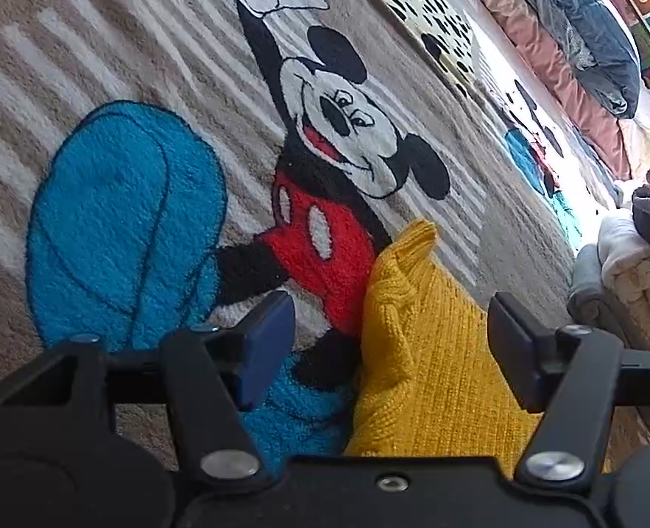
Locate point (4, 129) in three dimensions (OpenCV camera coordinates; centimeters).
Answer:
(-11.2, -4.1, 16.2)

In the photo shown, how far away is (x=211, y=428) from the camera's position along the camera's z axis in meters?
0.073

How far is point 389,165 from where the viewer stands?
0.351 m

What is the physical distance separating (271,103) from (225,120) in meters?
0.045

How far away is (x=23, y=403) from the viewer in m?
0.080

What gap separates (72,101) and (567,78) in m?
1.156

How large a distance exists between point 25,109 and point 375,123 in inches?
9.80

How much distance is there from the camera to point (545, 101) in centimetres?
98.4

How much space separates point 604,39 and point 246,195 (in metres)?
1.162

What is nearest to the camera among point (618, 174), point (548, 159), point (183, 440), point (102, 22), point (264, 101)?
point (183, 440)

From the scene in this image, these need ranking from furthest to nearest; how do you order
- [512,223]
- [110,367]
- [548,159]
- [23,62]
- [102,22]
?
[548,159] → [512,223] → [102,22] → [23,62] → [110,367]

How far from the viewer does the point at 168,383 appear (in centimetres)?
8.5

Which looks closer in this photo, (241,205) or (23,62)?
(23,62)

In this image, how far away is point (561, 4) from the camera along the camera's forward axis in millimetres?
1023

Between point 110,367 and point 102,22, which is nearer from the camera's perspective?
point 110,367

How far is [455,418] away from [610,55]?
1.157 metres

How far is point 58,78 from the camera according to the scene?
18.8 cm

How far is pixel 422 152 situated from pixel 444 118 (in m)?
0.089

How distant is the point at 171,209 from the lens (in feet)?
0.677

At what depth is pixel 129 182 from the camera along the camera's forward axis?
0.197 m

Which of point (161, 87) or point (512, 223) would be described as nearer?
point (161, 87)

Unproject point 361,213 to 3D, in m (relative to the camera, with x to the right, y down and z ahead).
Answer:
(0.021, -0.028, 0.307)

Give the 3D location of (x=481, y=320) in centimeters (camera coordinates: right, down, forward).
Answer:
(9.5, 3.6, 32.9)
